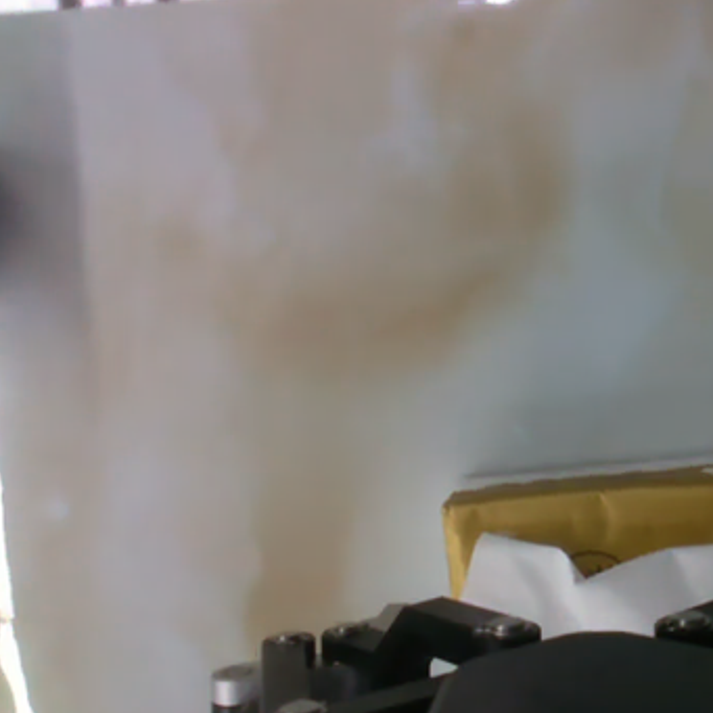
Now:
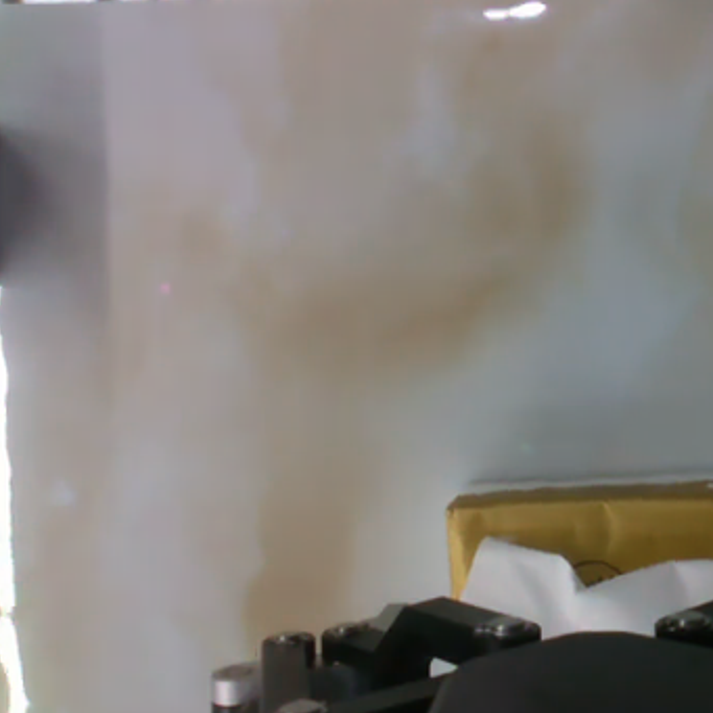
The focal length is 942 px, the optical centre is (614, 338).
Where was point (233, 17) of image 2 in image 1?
[201, 20]
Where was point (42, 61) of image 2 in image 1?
[9, 77]
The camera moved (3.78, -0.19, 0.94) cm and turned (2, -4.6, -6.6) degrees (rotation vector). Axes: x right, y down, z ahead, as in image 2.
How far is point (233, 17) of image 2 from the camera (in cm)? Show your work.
In image 1: (201, 20)
Lens distortion: small
Corrected for the turn = (201, 20) rotated by (-2, 4.6, 6.6) degrees = (328, 26)
Parallax in x = 328 - 233 = 95 px
Pixels from centre = 328 - 614 = -286 px
Depth = (focal length * move right - pixels from centre * move ahead) / parallax = (942 * 3.78 - (-286) * 0.94) / 95 = (3560.76 - (-268.84)) / 95 = 3829.6 / 95 = 40.3 cm
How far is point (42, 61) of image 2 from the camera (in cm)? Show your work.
In image 1: (9, 77)
Lens distortion: small
Corrected for the turn = (9, 77) rotated by (-2, 4.6, 6.6) degrees = (146, 63)
Parallax in x = 146 - 42 = 104 px
Pixels from centre = 146 - 614 = -468 px
Depth = (focal length * move right - pixels from centre * move ahead) / parallax = (942 * 3.78 - (-468) * 0.94) / 104 = (3560.76 - (-439.92)) / 104 = 4000.68 / 104 = 38.5 cm
